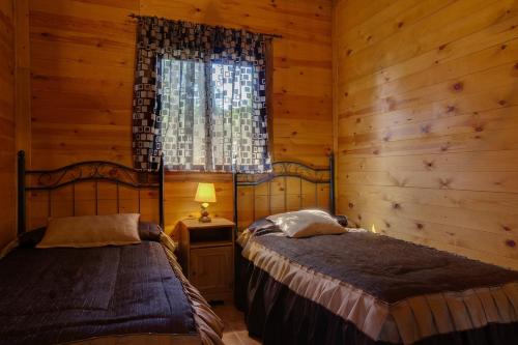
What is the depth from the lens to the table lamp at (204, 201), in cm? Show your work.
Edge pixels: (205, 182), (205, 222)
True size parallel to the image plane ~ 34.4 cm
Size in the image = 222 - 182 = 40 px
Focal length ~ 370 px
Distance = focal length * true size / size in the image = 370 * 34.4 / 40 = 318.2 cm
